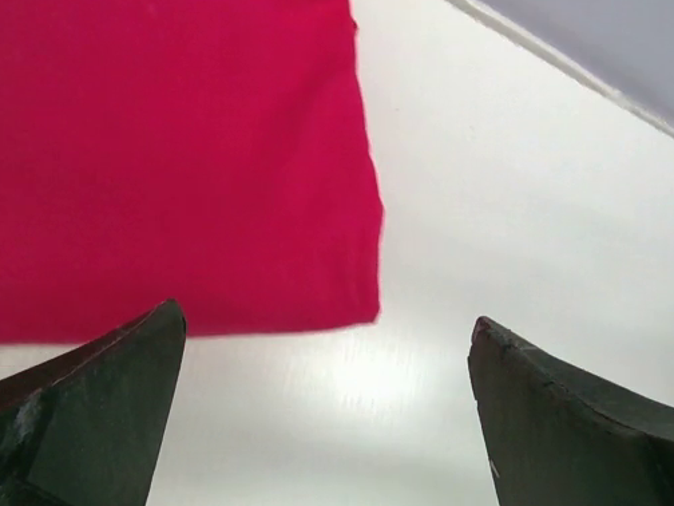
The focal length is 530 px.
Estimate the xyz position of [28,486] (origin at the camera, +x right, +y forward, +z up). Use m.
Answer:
(-0.050, 0.083, -0.038)

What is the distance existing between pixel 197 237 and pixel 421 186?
18.1 cm

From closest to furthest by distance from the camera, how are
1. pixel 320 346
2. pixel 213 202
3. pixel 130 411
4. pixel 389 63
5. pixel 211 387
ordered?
pixel 130 411 < pixel 213 202 < pixel 211 387 < pixel 320 346 < pixel 389 63

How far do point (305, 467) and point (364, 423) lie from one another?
47mm

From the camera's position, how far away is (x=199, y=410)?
297 millimetres

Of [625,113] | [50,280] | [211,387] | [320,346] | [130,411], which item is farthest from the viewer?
[625,113]

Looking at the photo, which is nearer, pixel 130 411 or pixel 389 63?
pixel 130 411

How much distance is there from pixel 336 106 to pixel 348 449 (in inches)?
8.52

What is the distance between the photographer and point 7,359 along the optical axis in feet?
0.861

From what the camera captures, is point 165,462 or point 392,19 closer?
point 165,462

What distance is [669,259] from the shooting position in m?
0.490

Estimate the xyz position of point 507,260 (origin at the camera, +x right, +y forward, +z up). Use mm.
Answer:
(132, 406, -6)

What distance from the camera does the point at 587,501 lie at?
3.06 inches

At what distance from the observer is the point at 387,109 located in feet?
1.237

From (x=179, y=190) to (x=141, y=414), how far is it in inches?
5.94

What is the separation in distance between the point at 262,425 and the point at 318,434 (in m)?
0.037

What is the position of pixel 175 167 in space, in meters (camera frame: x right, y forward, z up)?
(-0.080, 0.262, 0.042)

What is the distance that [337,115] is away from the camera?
0.328 meters

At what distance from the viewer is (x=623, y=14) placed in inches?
16.08

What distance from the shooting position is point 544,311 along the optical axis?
0.415 metres

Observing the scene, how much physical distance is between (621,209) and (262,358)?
0.354 m

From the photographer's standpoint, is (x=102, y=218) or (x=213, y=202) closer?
(x=102, y=218)

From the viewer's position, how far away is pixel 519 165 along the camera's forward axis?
1.392 ft
